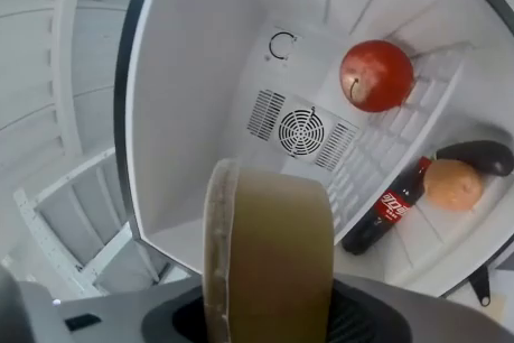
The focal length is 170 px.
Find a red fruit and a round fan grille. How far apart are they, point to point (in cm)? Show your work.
Red fruit: pixel (376, 71), depth ≈ 12.7 cm
Round fan grille: pixel (301, 132), depth ≈ 28.5 cm
Gap in the image plane ≈ 5.2 cm
Depth gap = 28.5 - 12.7 = 15.8 cm
Distance = √(gap in the image plane² + depth gap²) = √(5.2² + 15.8²) = 16.6 cm
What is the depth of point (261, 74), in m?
0.258
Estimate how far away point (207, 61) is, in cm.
17.3
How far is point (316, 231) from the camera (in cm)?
8.5
